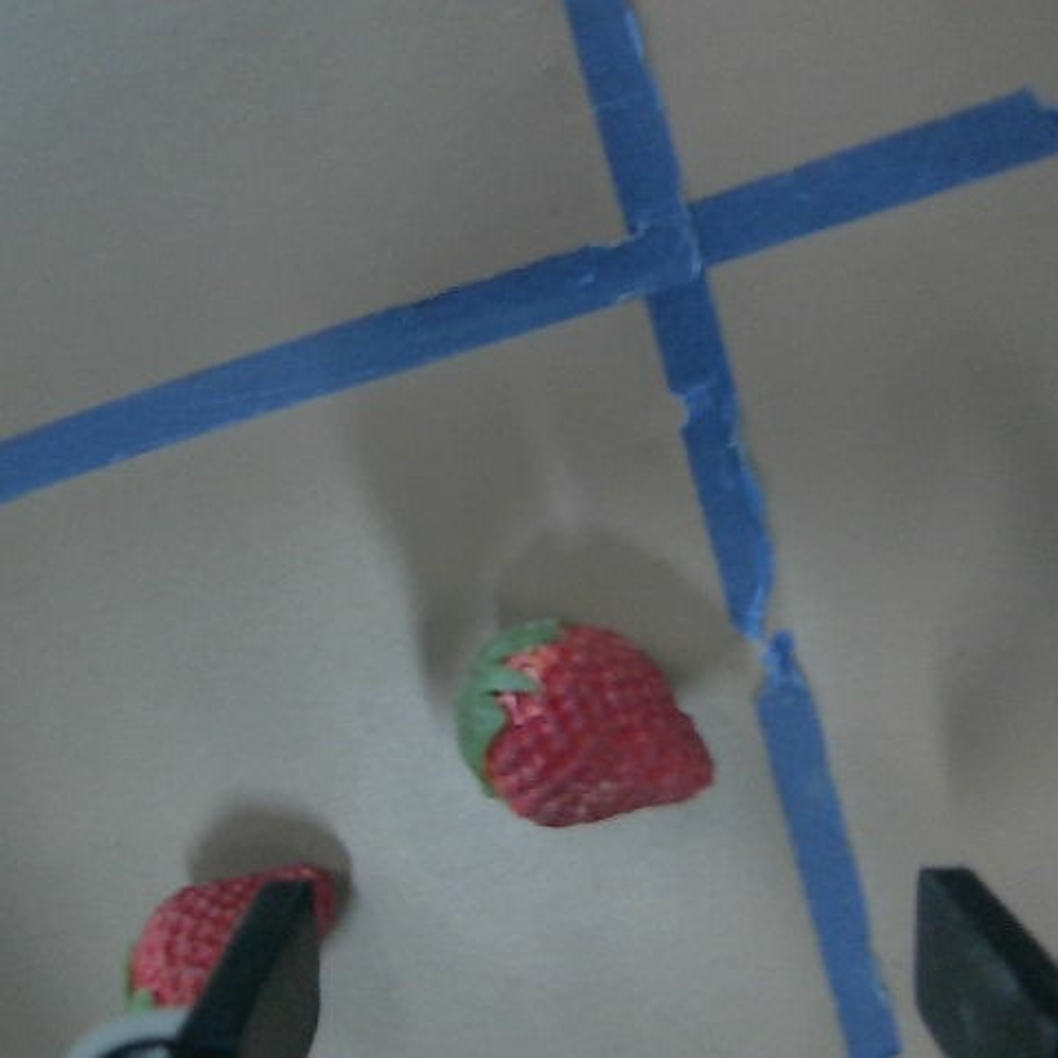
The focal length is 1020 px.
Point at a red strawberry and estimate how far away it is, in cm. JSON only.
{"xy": [576, 732], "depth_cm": 14.8}
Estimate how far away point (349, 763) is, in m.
0.18
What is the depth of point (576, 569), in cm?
16.9
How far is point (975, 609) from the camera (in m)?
0.16
